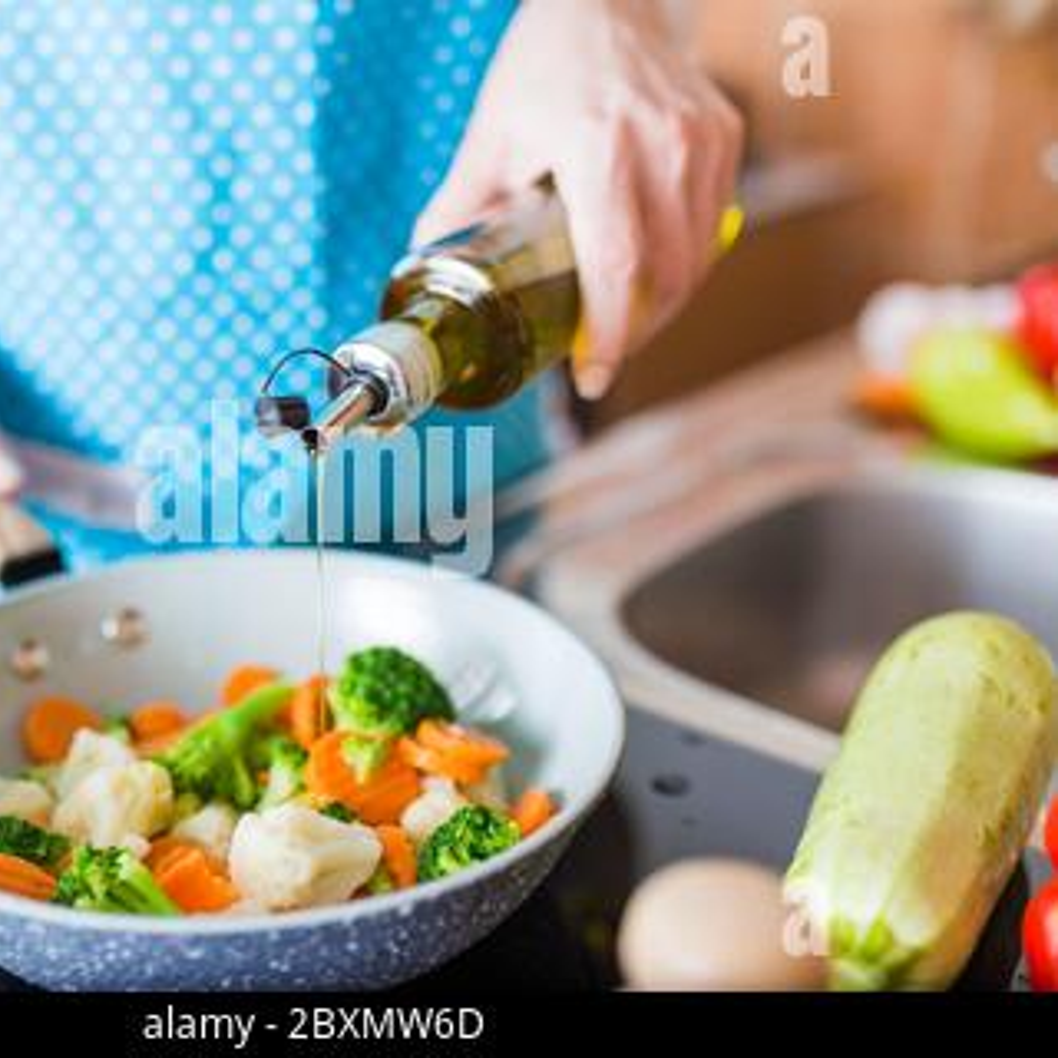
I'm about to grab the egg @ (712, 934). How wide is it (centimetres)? Around 3.6 centimetres across.
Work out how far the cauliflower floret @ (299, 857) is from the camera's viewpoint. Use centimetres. Depth: 67.4 centimetres.
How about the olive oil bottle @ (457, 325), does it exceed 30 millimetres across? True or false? True
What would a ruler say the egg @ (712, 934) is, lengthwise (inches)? 2.2 inches, roughly.
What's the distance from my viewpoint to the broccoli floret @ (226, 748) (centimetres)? Depth: 75.6 centimetres.
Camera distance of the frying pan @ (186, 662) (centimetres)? It's roughly 82.3 centimetres from the lens.
